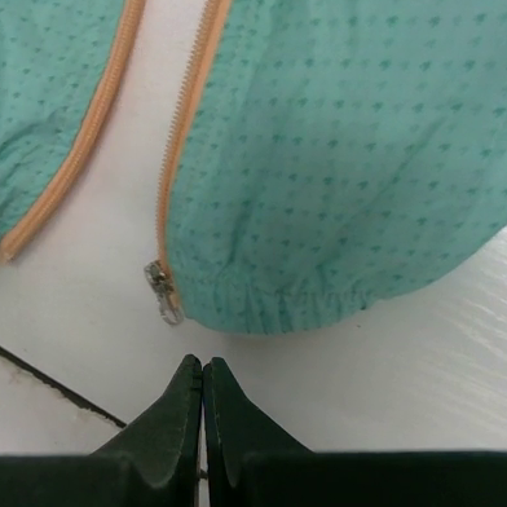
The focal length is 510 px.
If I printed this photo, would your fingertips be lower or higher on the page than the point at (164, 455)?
The fingertips are higher in the photo.
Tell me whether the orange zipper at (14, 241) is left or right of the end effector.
That's left.
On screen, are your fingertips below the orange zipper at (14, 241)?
Yes.
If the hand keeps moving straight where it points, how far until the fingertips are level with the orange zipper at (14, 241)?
The orange zipper at (14, 241) is 0.075 meters ahead.
